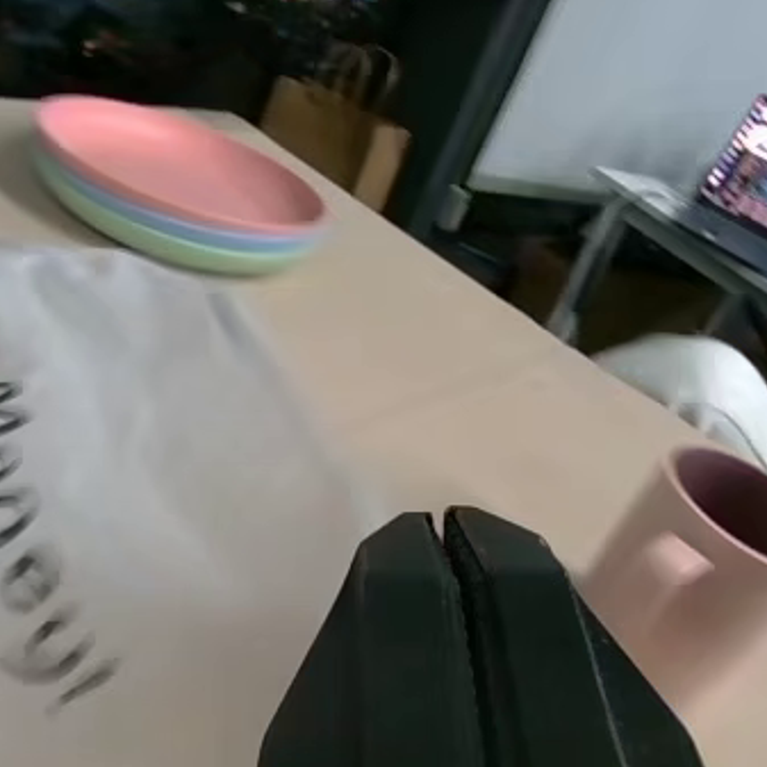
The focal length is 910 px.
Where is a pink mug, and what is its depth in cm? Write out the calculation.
Position in the image: (706, 565)
Opposite edges: (636, 503), (765, 631)
Apparent size = √((765 - 636)² + (631 - 503)²) = 182 px
Physical size ≈ 6.7 cm
Depth = focal length × physical size / apparent size = 910 × 6.7 / 182 = 33.5 cm
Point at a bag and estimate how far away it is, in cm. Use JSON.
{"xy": [367, 151], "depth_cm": 115.2}
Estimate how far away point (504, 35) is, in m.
1.159
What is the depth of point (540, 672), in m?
0.066
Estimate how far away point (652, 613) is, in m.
0.335
